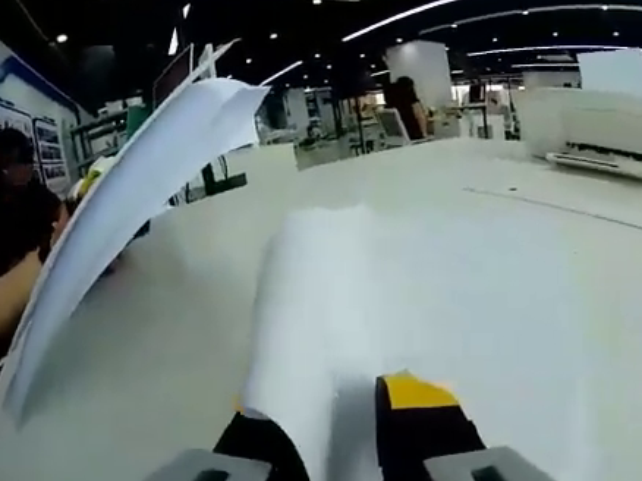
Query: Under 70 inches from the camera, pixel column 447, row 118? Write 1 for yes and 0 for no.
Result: 0
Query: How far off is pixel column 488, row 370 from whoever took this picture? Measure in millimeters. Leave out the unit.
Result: 110
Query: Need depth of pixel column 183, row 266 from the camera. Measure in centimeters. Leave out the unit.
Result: 29.1
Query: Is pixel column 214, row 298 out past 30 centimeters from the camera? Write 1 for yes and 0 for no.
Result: 0
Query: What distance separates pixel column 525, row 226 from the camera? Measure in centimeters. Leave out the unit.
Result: 23.1
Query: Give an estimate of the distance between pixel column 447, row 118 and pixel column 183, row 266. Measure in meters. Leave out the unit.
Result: 3.497
